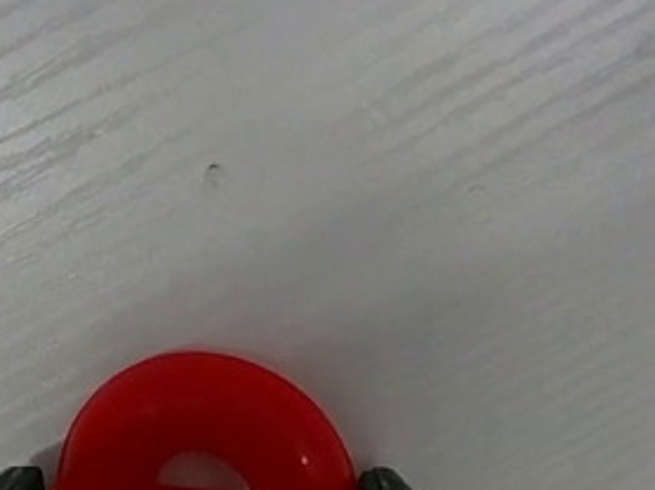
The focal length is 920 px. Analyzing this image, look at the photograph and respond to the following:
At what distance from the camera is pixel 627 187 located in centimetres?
14.5

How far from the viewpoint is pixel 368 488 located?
132 millimetres

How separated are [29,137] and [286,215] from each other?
39 mm

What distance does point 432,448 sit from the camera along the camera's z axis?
146 mm

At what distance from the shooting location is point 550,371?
146mm

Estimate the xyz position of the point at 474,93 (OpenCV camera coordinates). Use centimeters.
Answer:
(2.1, -2.1, 14.1)

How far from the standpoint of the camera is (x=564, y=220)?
144mm

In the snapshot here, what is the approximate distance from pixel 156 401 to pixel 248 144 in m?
0.040

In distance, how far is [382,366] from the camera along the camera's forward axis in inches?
5.65

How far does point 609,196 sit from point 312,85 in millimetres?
47

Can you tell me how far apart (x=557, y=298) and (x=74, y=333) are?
0.243ft

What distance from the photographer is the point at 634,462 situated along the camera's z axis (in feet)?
0.490

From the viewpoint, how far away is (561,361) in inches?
5.76

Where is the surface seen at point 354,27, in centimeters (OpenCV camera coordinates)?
(0.3, -3.0, 13.8)

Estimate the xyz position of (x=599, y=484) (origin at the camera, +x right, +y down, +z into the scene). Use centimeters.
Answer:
(4.4, 3.9, 14.9)

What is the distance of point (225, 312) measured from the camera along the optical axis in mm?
140
